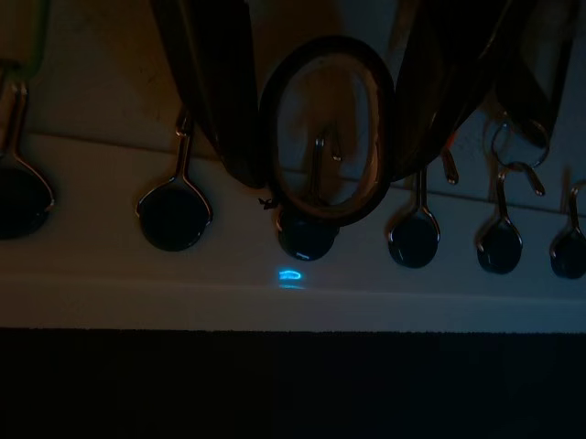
The spot at pixel column 301, row 72 lies at roughly 9.2 cm from the camera.
The camera sees the spot at pixel column 7, row 238 at a depth of 10.1 cm.
From the viewpoint of this photo, the spot at pixel column 186, row 166 is 11.1 cm away.
In this image, the depth of the spot at pixel column 305, row 350 is roughly 12.9 cm.
Measured from the camera, the spot at pixel column 333, row 183 is 11.3 cm away.
